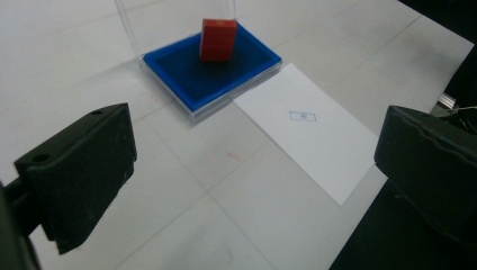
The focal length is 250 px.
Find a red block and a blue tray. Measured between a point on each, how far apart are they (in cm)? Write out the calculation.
Red block: pixel (219, 29), depth ≈ 23.4 cm
Blue tray: pixel (199, 81), depth ≈ 24.4 cm
Gap across the image ≈ 5.2 cm
Depth gap = 24.4 - 23.4 = 1.0 cm
Total distance = √(gap across the image² + depth gap²) = √(5.2² + 1.0²) = 5.3 cm
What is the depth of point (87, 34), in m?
0.266
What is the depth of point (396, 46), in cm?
39.5
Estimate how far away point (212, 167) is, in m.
0.212
